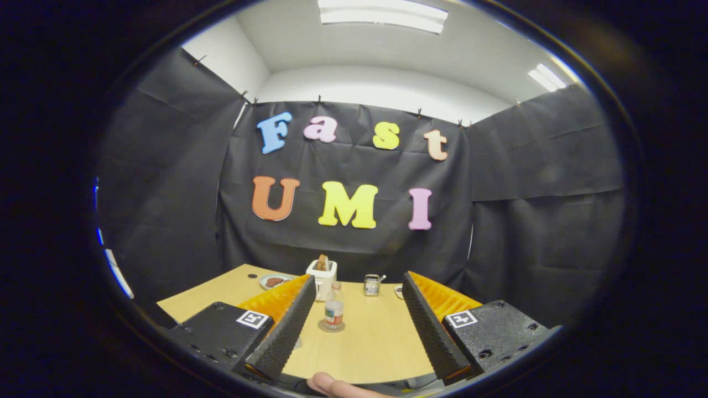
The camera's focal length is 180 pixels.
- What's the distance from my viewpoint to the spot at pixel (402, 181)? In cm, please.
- Approximately 114.4 cm.
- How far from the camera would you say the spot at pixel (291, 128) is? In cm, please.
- 112.3 cm from the camera.
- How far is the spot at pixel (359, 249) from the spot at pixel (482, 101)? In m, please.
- ~2.108 m
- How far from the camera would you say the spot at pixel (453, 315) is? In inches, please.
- I'd say 2.6 in.
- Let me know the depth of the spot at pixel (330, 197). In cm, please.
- Close to 108.9 cm.
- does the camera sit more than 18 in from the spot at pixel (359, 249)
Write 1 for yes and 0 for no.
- 1
